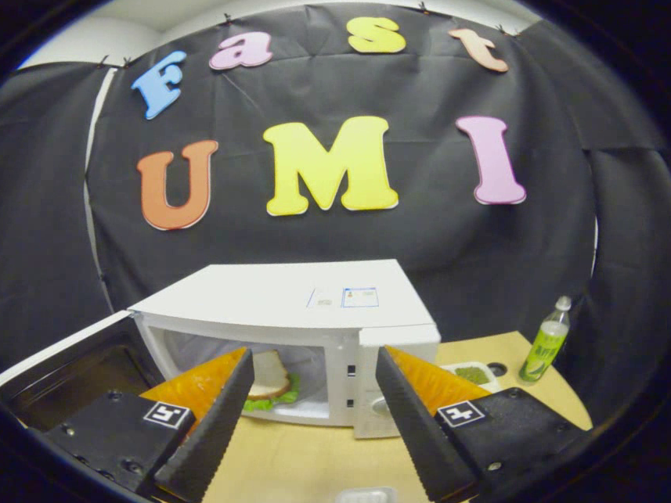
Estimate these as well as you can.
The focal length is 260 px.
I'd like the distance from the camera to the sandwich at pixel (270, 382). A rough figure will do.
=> 36 cm
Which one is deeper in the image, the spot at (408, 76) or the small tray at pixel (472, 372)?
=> The spot at (408, 76)
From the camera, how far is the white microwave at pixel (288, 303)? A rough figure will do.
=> 32 cm
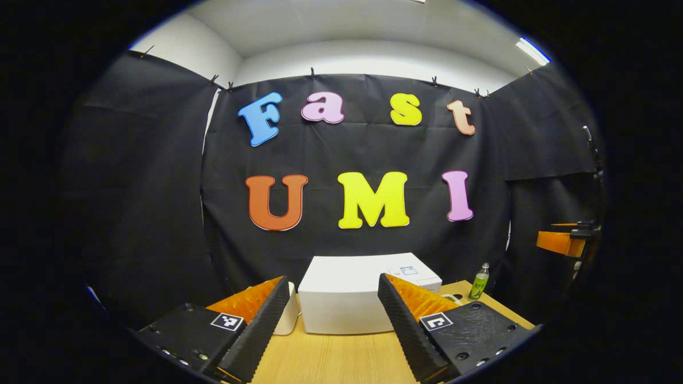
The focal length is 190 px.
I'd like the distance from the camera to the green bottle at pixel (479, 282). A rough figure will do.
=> 43 cm
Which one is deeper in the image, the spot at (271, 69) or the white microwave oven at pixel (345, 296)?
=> The spot at (271, 69)
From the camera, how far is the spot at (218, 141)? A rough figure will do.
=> 77 cm
